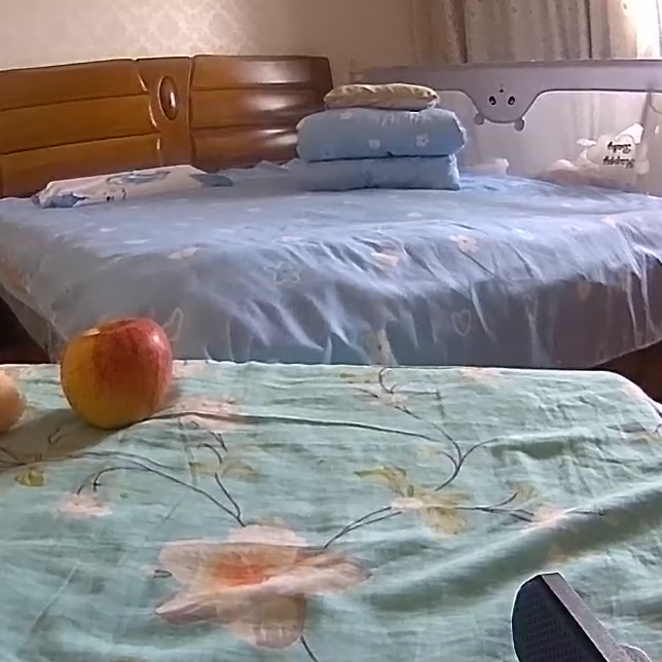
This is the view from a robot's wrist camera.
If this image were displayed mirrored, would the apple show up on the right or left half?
Right
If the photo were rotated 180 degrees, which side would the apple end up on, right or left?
Right
